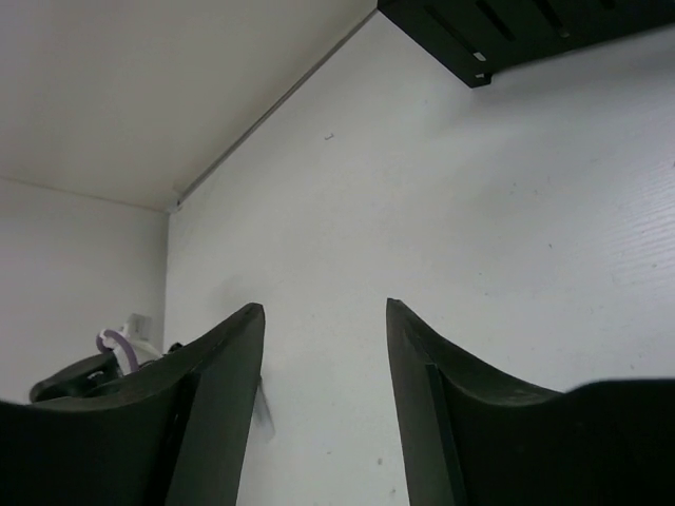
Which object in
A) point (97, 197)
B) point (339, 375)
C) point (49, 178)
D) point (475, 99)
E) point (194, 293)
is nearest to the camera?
point (475, 99)

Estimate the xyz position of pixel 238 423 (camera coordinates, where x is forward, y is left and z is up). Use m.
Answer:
(0.098, 0.024, -0.040)

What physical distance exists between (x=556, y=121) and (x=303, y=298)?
0.320m

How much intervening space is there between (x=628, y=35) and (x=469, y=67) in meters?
0.108

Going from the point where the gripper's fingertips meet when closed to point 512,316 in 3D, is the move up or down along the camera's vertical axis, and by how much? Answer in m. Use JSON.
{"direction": "down", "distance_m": 0.026}

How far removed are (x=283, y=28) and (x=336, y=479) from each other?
21.18 inches

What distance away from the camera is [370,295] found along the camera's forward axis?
0.422 metres

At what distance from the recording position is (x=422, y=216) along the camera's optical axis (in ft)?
1.285

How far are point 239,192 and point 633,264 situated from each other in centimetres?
55.2

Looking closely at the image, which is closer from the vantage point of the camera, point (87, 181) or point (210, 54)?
point (210, 54)

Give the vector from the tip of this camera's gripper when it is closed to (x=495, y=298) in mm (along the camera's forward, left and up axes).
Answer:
(176, -127, -14)

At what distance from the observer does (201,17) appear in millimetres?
510

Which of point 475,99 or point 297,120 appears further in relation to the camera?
point 297,120

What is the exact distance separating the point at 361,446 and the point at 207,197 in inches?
21.35

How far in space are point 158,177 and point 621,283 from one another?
0.791 metres

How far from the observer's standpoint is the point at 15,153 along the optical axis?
0.705 meters

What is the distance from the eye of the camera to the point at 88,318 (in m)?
0.778

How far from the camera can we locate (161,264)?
91.6 centimetres

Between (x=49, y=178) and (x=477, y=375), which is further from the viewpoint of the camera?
(x=49, y=178)

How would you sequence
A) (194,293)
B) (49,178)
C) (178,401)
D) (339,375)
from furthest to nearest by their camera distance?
(49,178), (194,293), (339,375), (178,401)

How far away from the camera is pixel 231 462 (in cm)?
9.2

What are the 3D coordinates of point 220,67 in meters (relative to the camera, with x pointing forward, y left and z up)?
(0.586, 0.168, 0.266)

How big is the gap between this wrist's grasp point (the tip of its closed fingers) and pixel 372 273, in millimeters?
279

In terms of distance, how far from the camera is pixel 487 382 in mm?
76

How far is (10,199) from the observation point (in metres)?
0.765

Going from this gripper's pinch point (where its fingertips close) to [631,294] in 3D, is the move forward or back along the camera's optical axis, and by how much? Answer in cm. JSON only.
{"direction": "forward", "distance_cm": 11.0}

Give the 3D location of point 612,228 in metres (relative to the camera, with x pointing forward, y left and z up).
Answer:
(0.273, -0.181, 0.018)
